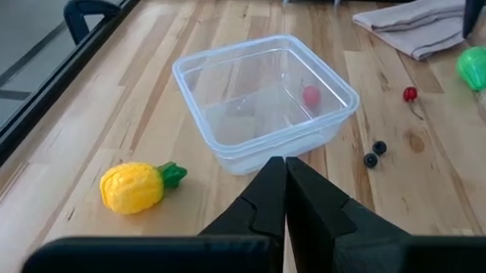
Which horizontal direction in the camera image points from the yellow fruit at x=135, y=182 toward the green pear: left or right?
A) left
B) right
B

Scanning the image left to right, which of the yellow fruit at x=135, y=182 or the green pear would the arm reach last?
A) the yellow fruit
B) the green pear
B

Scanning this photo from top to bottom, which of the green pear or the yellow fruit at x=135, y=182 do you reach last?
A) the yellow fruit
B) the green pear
A

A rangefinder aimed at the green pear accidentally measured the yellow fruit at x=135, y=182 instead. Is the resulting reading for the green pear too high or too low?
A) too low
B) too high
A

